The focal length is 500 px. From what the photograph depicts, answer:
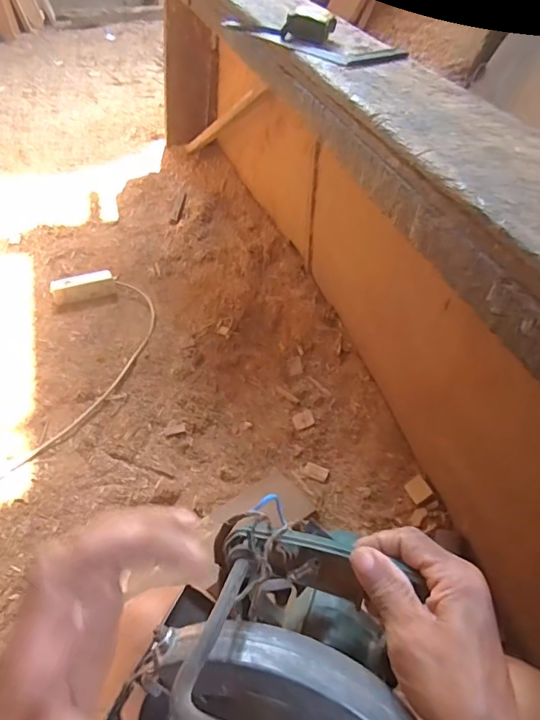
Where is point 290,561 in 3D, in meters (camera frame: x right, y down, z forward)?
(0.015, 0.150, 0.369)

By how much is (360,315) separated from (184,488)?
0.502m

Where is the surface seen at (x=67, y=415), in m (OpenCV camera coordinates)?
(-0.432, 0.119, 1.062)

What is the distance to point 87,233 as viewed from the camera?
1.659m

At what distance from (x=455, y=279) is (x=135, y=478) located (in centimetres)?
70.7

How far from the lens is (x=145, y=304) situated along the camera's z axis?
134.7 centimetres

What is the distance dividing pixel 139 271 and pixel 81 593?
53.01 inches

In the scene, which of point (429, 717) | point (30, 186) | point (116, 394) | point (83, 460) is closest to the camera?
point (429, 717)

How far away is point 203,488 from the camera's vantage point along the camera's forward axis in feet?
3.073

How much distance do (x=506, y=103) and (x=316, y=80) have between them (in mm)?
675

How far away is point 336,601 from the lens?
40.4 centimetres

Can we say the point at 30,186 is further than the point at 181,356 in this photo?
Yes

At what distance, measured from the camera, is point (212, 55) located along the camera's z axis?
5.710 feet

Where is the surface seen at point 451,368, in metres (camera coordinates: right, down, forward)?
(0.268, 0.012, 0.735)

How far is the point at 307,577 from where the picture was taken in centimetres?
36.1

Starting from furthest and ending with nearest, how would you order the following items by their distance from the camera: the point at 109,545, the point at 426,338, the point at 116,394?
the point at 116,394, the point at 426,338, the point at 109,545

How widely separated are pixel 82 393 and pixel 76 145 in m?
1.591

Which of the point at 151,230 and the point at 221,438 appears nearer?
the point at 221,438

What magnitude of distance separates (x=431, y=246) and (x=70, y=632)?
44.0 centimetres

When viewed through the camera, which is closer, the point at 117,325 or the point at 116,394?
the point at 116,394

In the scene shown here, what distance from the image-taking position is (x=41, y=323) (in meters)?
1.286

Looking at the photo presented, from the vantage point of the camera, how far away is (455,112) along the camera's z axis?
58.5 centimetres

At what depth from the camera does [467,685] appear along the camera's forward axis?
0.272m
